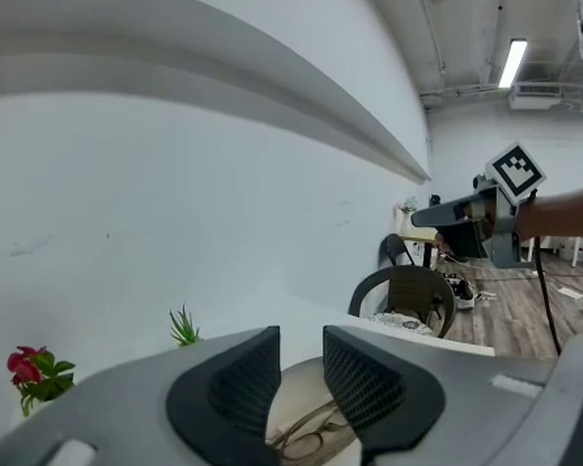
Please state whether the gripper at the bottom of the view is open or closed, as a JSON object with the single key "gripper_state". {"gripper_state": "open"}
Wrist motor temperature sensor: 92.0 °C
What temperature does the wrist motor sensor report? The wrist motor sensor reports a temperature of 92.0 °C.
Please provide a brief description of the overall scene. The photo shows an indoor space with white walls, a wood-look floor and a bright ceiling light. Plants stand near the wall on the left, and dark chairs are visible towards the right. A person's arm extends in from the right beside a device bearing a black-and-white square marker.
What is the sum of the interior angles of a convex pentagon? The interior angles of a convex pentagon sum to 540 degrees.
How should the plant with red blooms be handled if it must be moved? It should be held gently by its base or container, so that the blooms and leaves are not crushed.
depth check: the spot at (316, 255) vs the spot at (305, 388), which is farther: The spot at (316, 255).
